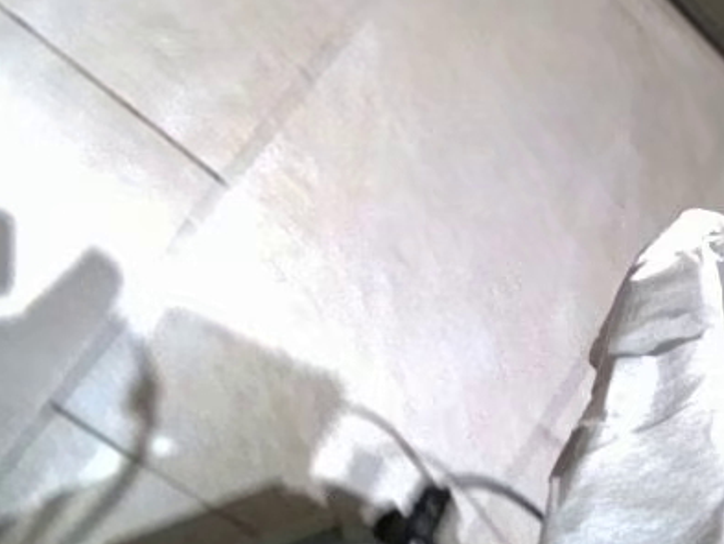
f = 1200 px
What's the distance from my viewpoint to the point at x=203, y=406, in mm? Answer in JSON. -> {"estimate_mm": 955}
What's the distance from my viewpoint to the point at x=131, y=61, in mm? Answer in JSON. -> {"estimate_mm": 949}
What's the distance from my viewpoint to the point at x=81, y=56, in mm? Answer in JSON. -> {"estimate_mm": 938}
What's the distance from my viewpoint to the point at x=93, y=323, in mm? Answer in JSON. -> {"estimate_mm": 934}
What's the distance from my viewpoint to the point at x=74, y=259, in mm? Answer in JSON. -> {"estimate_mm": 933}
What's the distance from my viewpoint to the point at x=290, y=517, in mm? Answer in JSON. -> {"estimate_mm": 971}
